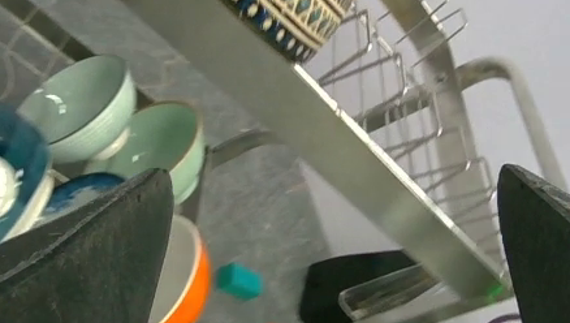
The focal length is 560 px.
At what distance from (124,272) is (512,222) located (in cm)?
8.8

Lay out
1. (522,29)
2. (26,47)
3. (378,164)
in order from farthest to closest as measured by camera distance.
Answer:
1. (522,29)
2. (26,47)
3. (378,164)

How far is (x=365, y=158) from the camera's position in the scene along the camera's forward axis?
246 mm

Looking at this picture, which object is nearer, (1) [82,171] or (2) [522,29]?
(1) [82,171]

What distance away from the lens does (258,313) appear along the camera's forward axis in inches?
28.37

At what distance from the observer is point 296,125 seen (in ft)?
0.766

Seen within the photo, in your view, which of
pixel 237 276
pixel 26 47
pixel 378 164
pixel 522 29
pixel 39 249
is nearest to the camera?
pixel 39 249

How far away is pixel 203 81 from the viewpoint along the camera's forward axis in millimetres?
824

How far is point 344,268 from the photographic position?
80.4 centimetres

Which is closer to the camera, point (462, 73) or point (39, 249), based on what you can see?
point (39, 249)

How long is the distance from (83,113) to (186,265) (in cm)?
17.3

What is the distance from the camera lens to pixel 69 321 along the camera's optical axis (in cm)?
9.8

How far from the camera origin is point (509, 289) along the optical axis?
33.0cm

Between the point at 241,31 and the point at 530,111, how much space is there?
279 millimetres

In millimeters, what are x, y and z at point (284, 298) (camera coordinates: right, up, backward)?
(1, -182, -774)

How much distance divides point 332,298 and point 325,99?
23.13 inches

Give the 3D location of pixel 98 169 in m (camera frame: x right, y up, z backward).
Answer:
(-0.165, -0.006, -0.523)

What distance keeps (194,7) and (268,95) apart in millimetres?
47

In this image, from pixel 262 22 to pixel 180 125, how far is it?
15.16 inches

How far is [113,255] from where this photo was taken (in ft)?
0.377

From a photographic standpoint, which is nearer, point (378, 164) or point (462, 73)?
point (378, 164)

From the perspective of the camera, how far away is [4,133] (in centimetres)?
36.5

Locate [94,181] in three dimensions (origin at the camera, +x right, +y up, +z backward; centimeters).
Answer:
(-15.3, -1.5, -47.4)
